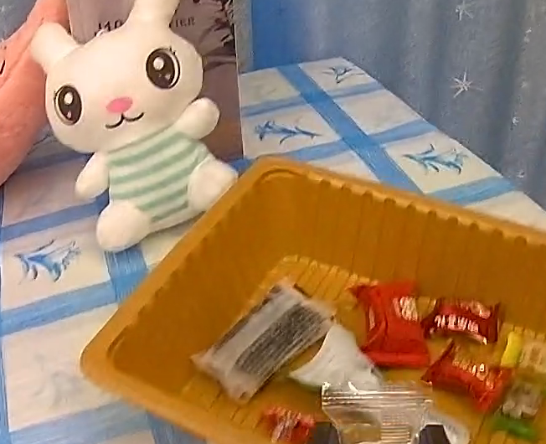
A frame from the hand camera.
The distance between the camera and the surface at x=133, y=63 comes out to 42.9 cm.
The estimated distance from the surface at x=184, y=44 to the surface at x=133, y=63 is 4.4 cm.
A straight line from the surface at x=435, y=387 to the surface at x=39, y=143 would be 48.2 cm long.
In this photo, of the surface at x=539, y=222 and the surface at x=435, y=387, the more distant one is the surface at x=539, y=222.
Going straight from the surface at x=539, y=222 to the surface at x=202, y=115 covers 28.3 cm.
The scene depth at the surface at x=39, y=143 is 63.5 cm.
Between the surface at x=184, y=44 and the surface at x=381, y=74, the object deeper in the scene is the surface at x=381, y=74.
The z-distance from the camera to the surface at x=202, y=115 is 45.9 cm.
